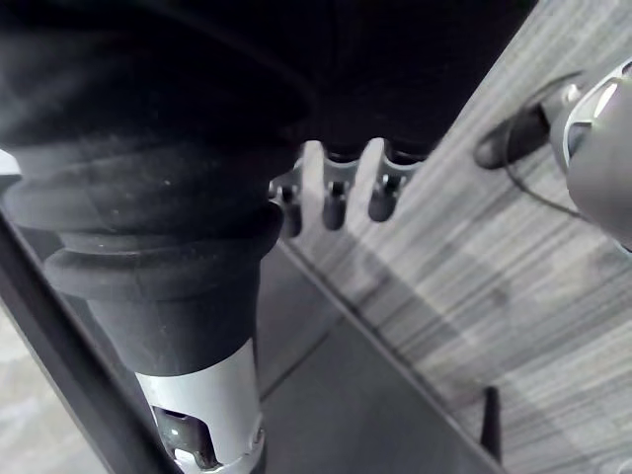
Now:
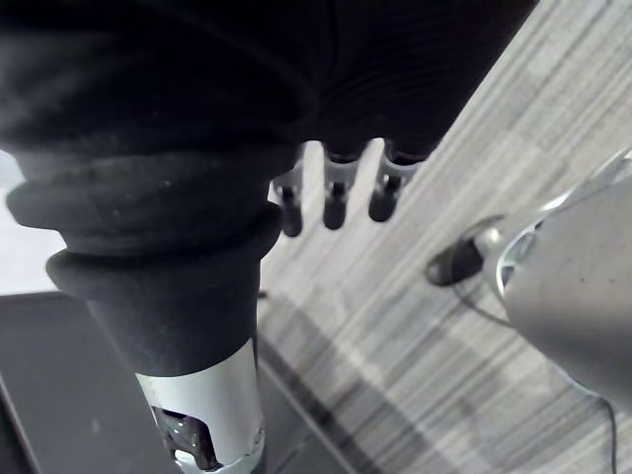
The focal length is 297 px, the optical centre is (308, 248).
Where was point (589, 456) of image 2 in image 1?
[625, 341]
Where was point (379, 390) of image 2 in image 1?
[408, 285]
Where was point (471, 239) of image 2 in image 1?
[537, 104]
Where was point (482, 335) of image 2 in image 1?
[530, 222]
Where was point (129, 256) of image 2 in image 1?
on the gripper
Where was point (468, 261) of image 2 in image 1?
[529, 134]
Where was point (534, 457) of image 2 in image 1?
[567, 343]
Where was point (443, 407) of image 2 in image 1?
[475, 298]
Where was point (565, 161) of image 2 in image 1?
out of view
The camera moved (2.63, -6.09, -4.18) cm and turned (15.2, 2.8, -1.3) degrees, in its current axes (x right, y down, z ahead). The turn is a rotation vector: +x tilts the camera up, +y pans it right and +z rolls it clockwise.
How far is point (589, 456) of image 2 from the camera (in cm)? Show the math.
Same point in image 1: (625, 341)
Lens distortion: too large to triangulate
Depth by eye ~ 48.7 cm
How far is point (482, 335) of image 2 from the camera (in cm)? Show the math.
Same point in image 1: (530, 222)
Lens distortion: small
Without the rotation = (530, 222) rotated by (-15.2, -2.8, 1.3) degrees = (511, 306)
Parallax in x = 511 - 482 = 29 px
Pixels from centre = 511 - 308 = 203 px
Depth = (focal length * move right - pixels from centre * move ahead) / parallax = (297 * 2.63 - 203 * (-4.18)) / 29 = (781.11 - (-848.54)) / 29 = 1629.65 / 29 = 56.2 cm
